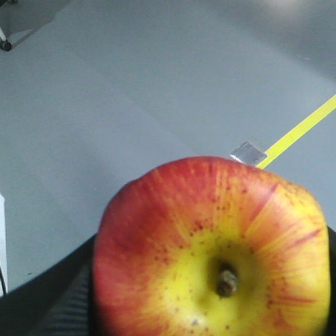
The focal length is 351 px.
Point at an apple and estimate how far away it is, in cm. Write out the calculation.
Location: (209, 242)
Edges: (95, 249), (328, 249)
Span in pixels = 328 − 95 = 233 px
Physical span ≈ 6.3 cm
Depth = focal length × physical span / span in pixels = 351 × 6.3 / 233 = 9.5 cm
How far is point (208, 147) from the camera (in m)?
1.511
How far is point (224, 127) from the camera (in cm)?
158.1
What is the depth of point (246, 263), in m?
0.095
